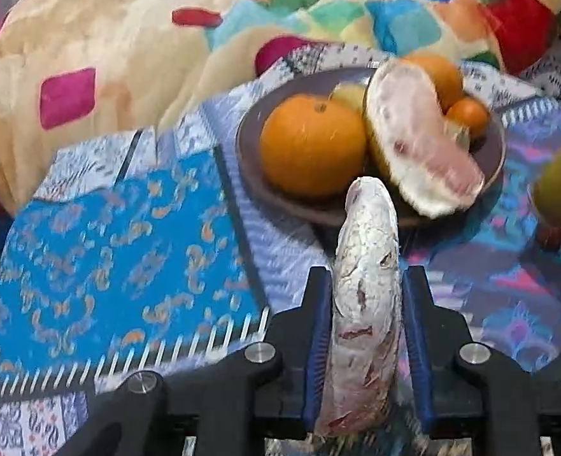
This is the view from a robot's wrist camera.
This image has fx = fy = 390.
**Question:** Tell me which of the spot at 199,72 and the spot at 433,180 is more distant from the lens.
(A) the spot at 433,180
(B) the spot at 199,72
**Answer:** (B)

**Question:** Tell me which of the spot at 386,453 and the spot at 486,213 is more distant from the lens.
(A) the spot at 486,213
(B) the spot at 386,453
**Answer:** (A)

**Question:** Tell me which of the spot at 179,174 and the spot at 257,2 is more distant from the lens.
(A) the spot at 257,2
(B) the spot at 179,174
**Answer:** (A)

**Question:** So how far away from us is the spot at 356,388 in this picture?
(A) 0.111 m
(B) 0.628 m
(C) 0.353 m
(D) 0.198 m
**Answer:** (A)

